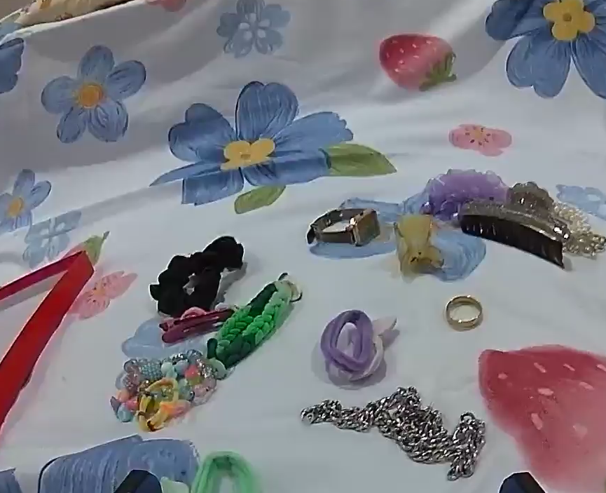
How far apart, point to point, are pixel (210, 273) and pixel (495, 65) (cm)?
About 51.5 centimeters apart.

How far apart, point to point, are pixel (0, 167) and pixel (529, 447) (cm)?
About 84.7 centimeters apart.

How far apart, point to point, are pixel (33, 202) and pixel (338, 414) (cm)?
About 66.4 centimeters apart.

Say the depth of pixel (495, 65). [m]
About 0.560 meters.

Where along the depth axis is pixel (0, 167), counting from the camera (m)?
Close to 0.640 meters.

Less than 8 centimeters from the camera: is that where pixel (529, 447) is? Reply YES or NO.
NO.

